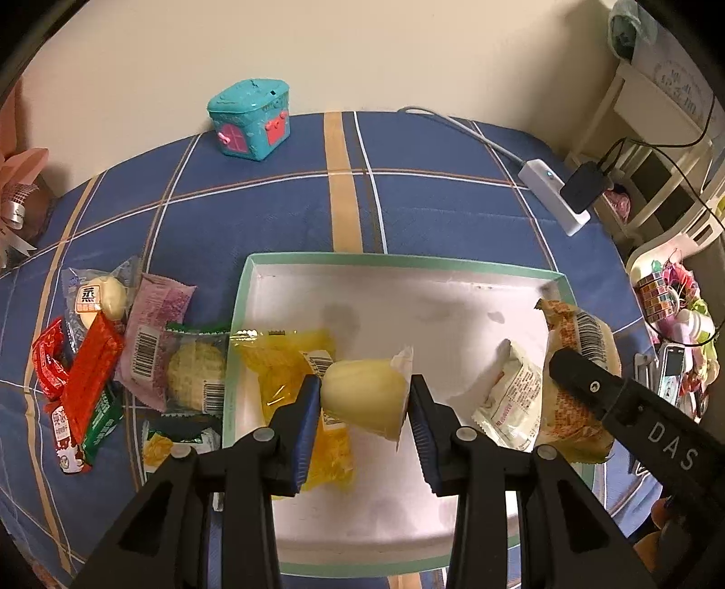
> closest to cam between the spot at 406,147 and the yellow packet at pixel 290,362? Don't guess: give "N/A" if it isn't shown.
The yellow packet at pixel 290,362.
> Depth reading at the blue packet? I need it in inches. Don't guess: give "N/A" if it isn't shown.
N/A
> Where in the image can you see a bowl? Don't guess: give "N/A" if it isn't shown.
N/A
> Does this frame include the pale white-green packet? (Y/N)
Y.
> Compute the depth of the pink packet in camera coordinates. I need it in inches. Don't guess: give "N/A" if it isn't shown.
7 in.
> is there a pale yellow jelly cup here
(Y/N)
Y.
